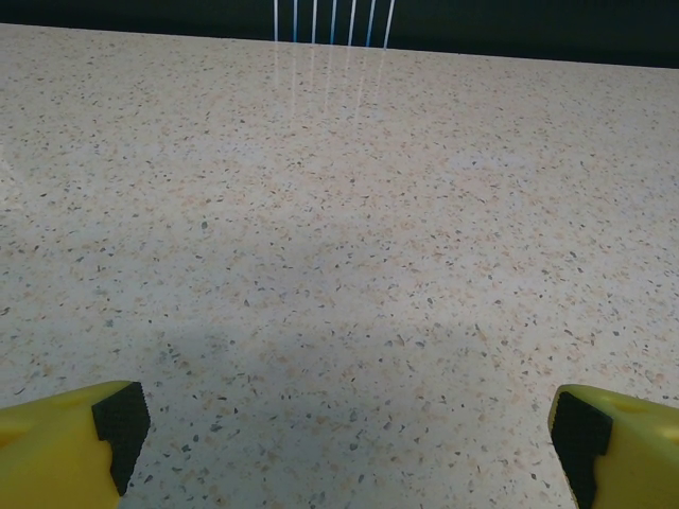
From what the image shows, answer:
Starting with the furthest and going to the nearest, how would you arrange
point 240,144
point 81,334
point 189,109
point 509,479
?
point 189,109, point 240,144, point 81,334, point 509,479

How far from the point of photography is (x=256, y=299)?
7.77 inches

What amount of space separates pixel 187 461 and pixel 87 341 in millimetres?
70

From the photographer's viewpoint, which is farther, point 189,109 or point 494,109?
point 494,109

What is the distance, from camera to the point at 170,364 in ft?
0.56

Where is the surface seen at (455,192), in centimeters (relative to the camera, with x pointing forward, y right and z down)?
(26.6, 7.5, -4.0)

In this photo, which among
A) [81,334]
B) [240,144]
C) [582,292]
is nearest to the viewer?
[81,334]

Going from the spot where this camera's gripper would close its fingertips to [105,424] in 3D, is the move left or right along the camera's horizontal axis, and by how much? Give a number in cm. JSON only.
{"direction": "left", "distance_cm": 4.7}

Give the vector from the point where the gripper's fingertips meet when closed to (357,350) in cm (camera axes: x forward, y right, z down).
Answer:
(9.2, 0.7, 0.9)

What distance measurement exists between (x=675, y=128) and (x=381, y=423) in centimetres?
38.0

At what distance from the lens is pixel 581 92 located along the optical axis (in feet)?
1.27

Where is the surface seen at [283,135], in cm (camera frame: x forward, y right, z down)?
(29.0, -3.9, -8.3)

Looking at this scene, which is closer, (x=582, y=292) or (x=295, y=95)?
(x=582, y=292)

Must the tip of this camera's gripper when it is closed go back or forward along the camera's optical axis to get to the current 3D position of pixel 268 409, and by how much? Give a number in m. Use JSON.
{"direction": "forward", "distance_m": 0.071}

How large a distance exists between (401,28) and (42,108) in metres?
0.32

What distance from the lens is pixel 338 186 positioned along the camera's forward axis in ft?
0.85

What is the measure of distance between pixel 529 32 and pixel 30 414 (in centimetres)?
51.0

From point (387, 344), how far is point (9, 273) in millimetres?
181

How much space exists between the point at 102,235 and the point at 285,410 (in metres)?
0.13

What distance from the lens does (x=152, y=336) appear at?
180mm

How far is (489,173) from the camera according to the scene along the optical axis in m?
0.28

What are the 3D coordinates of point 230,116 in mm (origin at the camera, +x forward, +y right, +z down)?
(298, -79, -100)

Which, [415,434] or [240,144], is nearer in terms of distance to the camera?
[415,434]

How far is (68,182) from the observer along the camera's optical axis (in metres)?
0.24

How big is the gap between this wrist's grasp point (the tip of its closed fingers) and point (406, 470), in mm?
81

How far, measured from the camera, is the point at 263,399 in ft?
0.55

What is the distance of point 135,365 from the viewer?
170 mm
